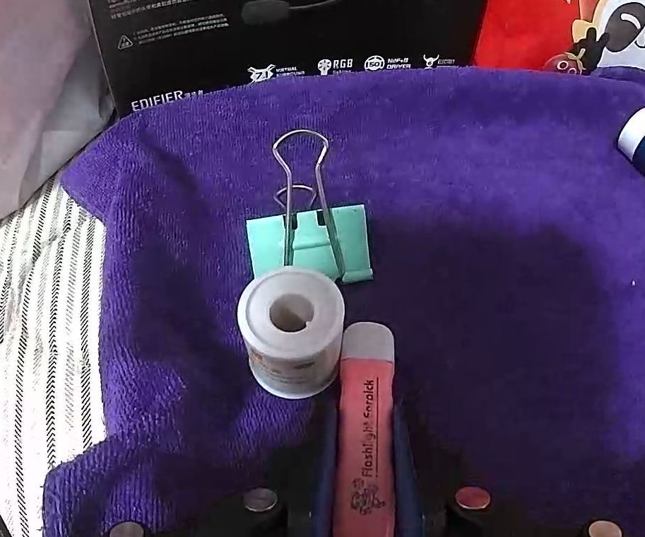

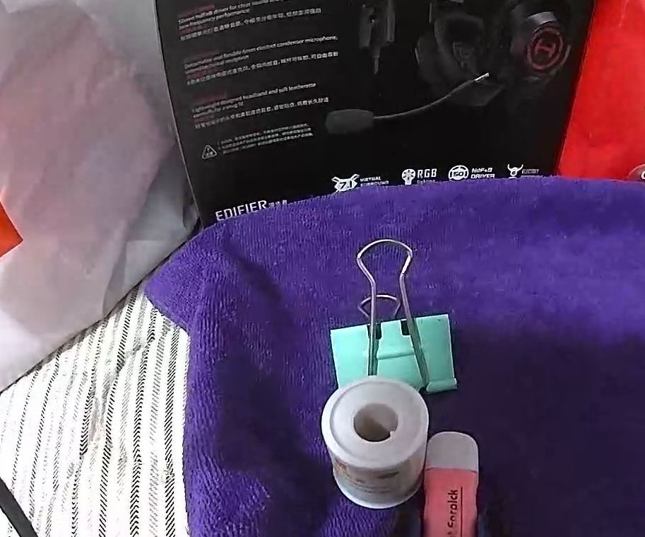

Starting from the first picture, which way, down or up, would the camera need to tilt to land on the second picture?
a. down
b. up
b. up
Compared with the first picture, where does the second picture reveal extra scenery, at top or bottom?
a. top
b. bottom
a. top
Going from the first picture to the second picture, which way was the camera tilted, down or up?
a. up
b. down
a. up
